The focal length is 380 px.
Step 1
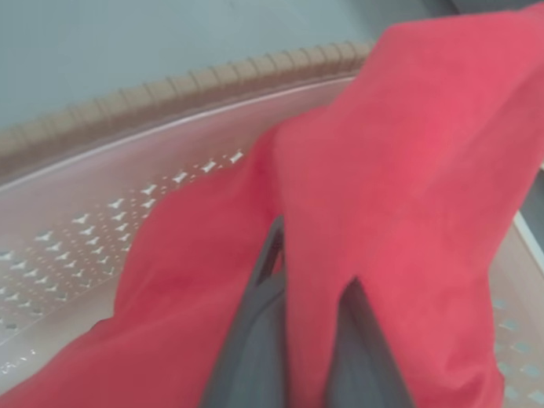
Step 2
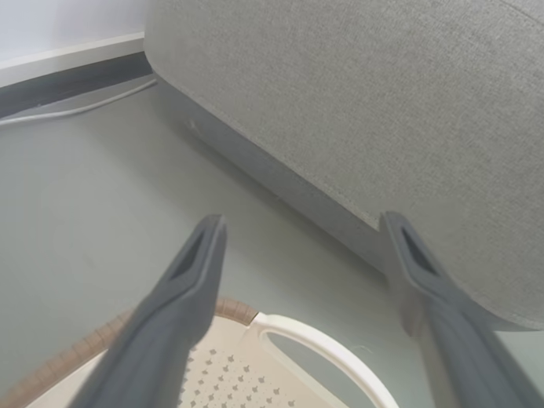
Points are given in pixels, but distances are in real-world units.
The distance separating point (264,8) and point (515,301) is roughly 34cm.
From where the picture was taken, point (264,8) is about 34cm away.
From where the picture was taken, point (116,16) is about 57cm away.
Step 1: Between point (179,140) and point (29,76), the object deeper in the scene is point (29,76).
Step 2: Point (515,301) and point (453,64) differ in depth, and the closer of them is point (453,64).
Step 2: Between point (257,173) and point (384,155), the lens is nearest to point (384,155).
